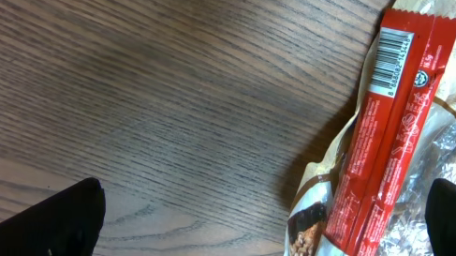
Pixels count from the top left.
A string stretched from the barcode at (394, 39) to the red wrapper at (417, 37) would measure 1.0 centimeters.
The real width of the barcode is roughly 1.3 centimeters.
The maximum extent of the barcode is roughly 3.2 centimeters.
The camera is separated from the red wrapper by 14.4 centimeters.
